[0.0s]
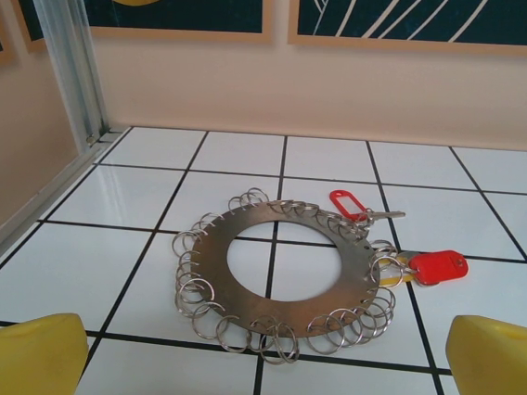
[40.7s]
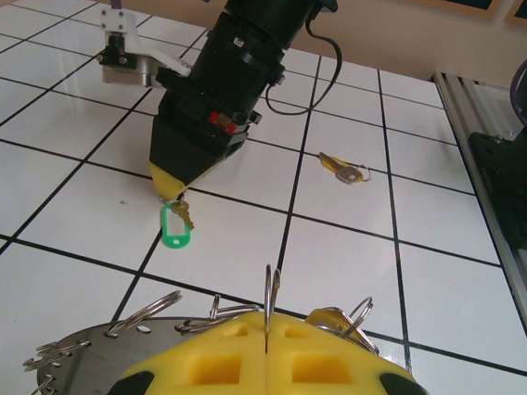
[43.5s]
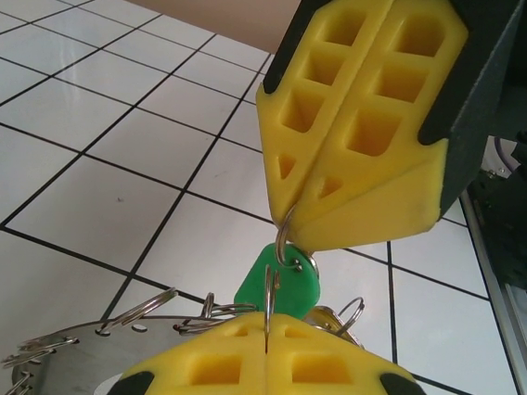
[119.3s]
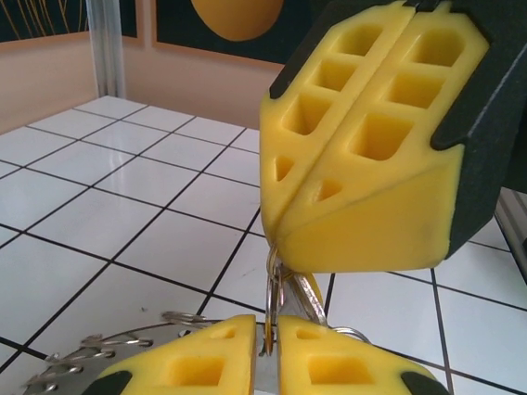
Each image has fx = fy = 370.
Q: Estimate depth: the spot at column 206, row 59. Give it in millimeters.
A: ~691 mm
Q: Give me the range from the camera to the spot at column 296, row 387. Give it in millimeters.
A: ~60 mm
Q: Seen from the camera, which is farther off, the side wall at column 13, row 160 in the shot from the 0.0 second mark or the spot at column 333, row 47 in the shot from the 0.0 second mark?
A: The spot at column 333, row 47 in the shot from the 0.0 second mark
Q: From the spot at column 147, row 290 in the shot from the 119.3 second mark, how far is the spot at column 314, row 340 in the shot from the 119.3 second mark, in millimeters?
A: ~269 mm
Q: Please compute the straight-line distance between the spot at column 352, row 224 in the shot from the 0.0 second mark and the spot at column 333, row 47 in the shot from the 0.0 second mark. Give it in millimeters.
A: ~234 mm
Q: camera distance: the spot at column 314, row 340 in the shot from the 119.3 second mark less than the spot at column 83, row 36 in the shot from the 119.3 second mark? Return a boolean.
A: True
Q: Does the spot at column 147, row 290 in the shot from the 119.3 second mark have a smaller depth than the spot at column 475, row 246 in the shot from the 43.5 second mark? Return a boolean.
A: True
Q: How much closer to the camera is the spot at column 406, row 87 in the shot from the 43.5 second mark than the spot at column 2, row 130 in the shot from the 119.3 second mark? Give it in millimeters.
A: 482 mm
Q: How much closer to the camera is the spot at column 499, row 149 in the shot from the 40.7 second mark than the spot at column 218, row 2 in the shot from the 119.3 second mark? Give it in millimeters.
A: 173 mm
